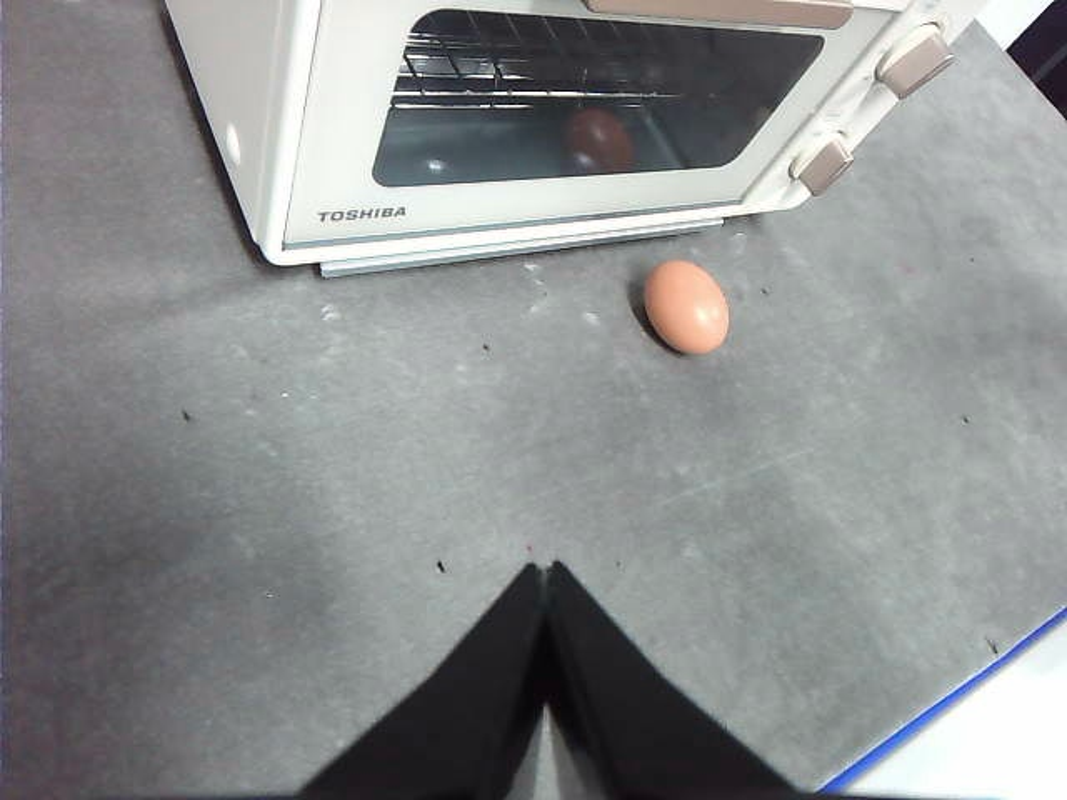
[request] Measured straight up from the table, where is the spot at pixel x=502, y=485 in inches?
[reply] It's 0.0 inches up.
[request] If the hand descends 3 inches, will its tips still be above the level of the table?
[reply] yes
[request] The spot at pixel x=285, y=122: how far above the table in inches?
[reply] It's 4.2 inches up.
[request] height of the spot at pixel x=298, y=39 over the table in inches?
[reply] Its height is 5.7 inches.
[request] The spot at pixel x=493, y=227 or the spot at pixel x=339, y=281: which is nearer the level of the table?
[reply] It's the spot at pixel x=339, y=281.
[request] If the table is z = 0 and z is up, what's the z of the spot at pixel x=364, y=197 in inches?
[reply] It's 2.6 inches up.
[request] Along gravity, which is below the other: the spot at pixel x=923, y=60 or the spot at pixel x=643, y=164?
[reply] The spot at pixel x=643, y=164 is lower.
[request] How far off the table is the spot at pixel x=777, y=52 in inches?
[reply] Its height is 5.7 inches.
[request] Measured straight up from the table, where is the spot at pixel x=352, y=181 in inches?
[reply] It's 3.0 inches up.
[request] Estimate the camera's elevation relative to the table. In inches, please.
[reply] It's 12.3 inches up.
